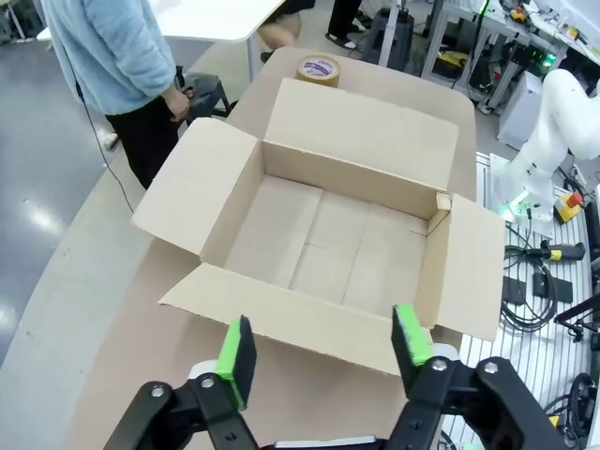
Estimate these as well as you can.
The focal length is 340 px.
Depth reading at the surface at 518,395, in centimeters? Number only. 8.0
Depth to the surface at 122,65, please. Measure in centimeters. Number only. 68.3
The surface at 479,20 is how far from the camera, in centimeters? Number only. 152.1
